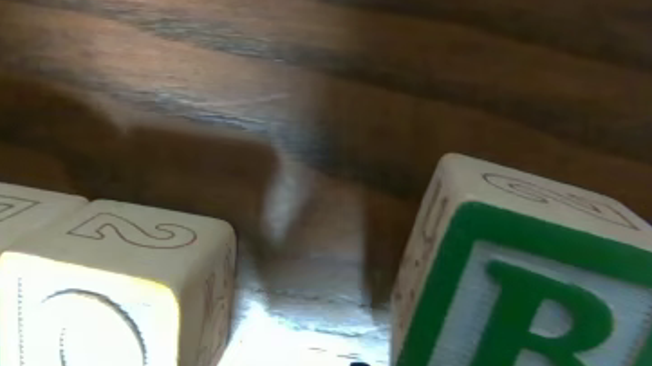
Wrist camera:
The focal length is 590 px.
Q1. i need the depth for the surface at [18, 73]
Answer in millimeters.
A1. About 108 mm.

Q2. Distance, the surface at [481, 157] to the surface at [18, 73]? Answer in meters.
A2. It comes to 0.087 m.

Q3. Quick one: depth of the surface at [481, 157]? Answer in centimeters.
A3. Close to 10.1 cm.

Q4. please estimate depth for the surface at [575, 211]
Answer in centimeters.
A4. 8.2 cm, roughly.

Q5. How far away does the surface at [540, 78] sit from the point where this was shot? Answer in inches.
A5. 3.8 in.

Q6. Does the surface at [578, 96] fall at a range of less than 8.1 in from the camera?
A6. Yep

